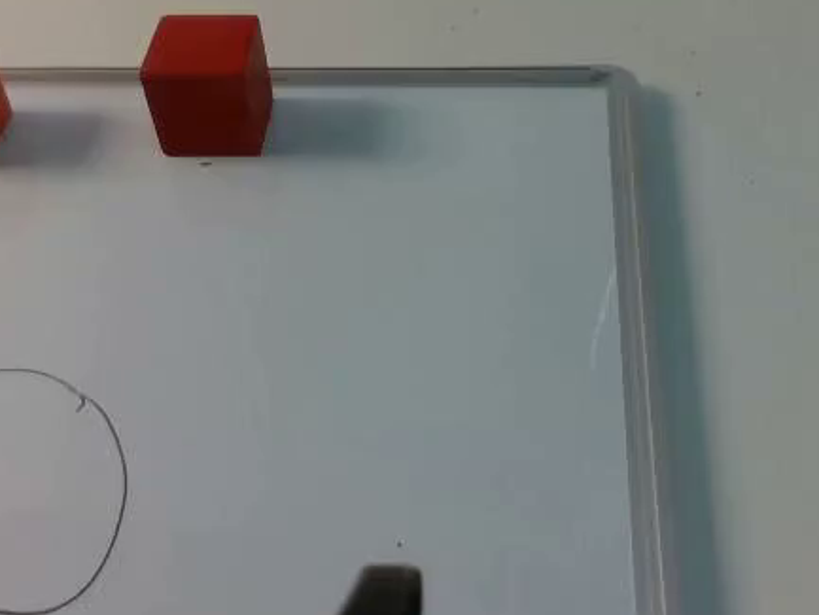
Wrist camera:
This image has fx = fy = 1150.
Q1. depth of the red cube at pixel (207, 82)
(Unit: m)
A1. About 0.547 m from the camera.

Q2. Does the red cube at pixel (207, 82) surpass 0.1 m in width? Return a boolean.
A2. false

